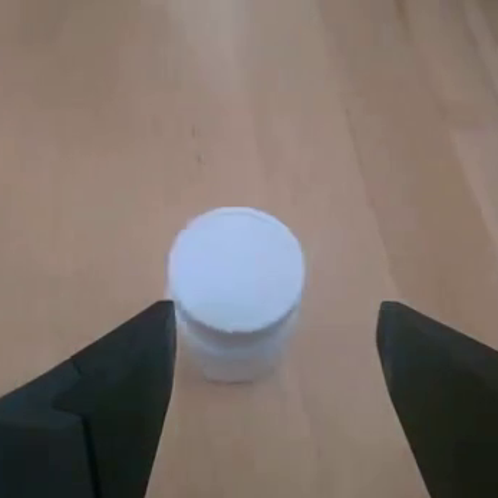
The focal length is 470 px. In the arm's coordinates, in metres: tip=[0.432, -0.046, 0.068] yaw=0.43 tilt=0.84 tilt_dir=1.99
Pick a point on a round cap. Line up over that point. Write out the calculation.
Round cap: at (237, 267)
Going straight down, the gripper lands at: (254, 399)
Gap right in the image ≈ -0.008 m
Gap up in the image ≈ 0.020 m
Image right, in the arm's axes = (cos(yaw), sin(yaw)) = (cos(0.43), sin(0.43)) = (0.909, 0.417)
Image up, in the arm's axes = (-sin(yaw), cos(yaw)) = (-0.417, 0.909)
Move = gap right * image right + gap up * image up = -0.008 * (0.909, 0.417) + 0.020 * (-0.417, 0.909) = (-0.016, 0.015) m
Goal = tip + move = (0.432, -0.046) + (-0.016, 0.015) = (0.416, -0.031) m
Distance to move = sqrt((-0.016)^2 + 0.015^2) = 0.022 m
Lined up before the move (within 0.02 m)? 0.022 >= 0.02, so no
